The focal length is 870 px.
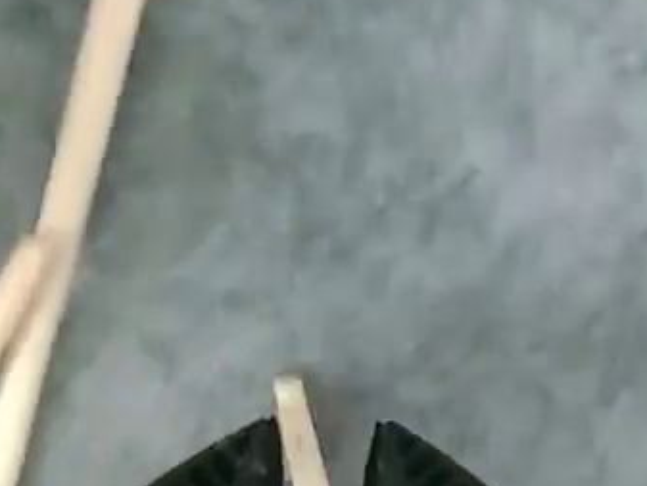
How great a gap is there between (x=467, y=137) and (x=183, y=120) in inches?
1.54

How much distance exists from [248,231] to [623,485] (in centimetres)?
7.9

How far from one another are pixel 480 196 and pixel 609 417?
0.150 ft

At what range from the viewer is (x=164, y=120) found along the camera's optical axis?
116mm

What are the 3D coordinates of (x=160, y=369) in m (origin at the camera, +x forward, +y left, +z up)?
(0.128, 0.024, -0.019)

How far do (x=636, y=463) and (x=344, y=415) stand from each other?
52 millimetres

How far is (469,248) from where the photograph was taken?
12.9cm

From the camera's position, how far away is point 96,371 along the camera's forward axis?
0.414 feet

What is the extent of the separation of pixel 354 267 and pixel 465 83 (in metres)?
0.030

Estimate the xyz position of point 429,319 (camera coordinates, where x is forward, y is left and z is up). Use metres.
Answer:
(0.132, -0.016, -0.012)

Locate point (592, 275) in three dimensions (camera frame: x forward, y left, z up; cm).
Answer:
(13.3, -4.1, -0.5)

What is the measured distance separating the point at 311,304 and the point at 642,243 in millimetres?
51

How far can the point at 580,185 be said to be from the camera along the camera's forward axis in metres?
0.128

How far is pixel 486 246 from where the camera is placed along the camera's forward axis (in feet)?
0.423

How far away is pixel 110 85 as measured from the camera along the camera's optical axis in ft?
0.366

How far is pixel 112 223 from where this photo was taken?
12.0 cm

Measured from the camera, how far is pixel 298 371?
5.18 inches

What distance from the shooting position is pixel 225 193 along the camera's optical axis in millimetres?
121
